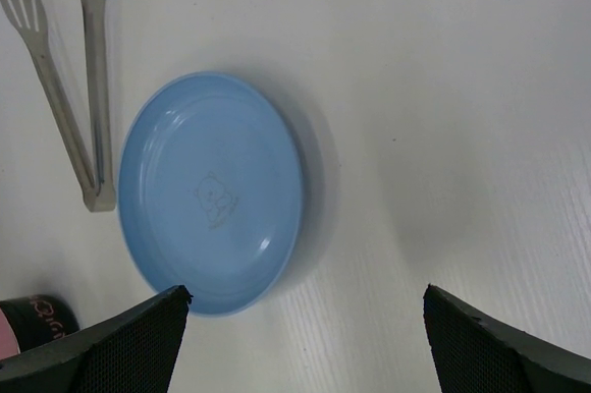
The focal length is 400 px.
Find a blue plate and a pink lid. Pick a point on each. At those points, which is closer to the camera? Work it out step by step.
Blue plate: at (212, 187), depth ≈ 34.7 cm
Pink lid: at (1, 339), depth ≈ 39.6 cm
Compare the depths: 34.7 < 39.6
Answer: blue plate
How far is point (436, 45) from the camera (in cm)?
25.6
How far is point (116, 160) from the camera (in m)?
0.409
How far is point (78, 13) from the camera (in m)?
0.419
